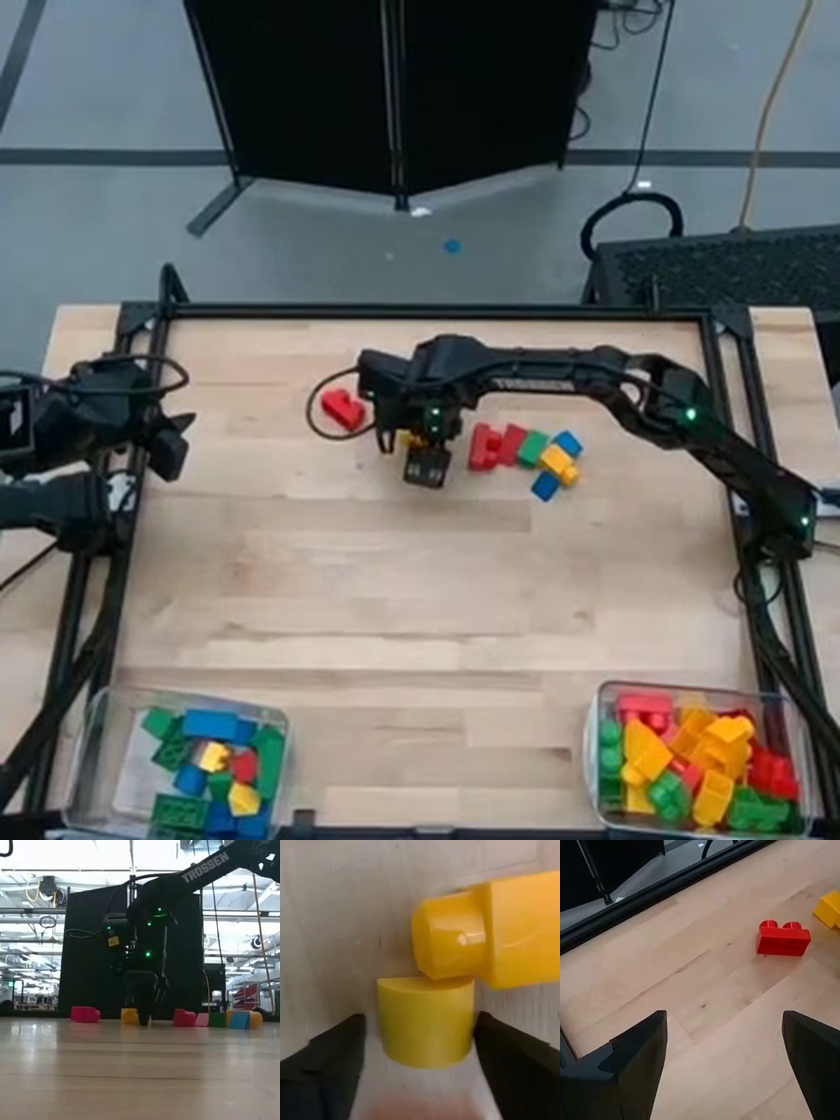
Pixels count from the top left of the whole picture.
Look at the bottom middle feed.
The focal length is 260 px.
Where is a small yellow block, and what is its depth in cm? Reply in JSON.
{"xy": [424, 1024], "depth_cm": 8.2}
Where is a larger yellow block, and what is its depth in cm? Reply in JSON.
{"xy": [550, 921], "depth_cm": 6.6}
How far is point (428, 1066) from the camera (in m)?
0.086
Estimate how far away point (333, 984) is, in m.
0.102
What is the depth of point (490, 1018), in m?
0.100
